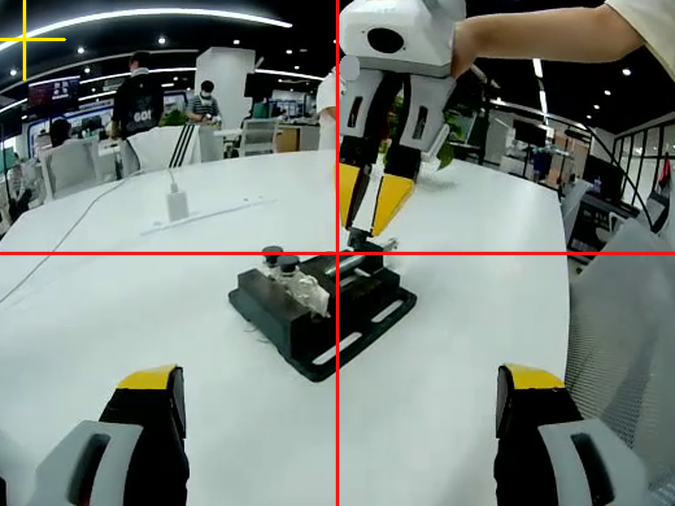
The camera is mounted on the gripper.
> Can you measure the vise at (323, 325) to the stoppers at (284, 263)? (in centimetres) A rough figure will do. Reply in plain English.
Just about 6 centimeters.
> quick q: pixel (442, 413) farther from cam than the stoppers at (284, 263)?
No
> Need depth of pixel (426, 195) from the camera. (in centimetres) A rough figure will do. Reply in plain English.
The depth is 70 centimeters.
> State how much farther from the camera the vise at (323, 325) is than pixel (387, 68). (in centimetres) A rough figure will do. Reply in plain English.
Estimated 5 centimeters.
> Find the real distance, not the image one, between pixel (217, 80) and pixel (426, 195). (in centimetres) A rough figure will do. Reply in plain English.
It's about 524 centimeters.
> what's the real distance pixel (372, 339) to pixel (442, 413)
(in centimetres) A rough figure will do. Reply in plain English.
roughly 9 centimeters
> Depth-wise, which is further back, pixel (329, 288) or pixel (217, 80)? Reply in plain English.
Pixel (217, 80) sits farther back.
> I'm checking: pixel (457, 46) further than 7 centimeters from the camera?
Yes
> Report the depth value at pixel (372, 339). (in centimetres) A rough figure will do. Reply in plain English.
About 23 centimeters from the camera.
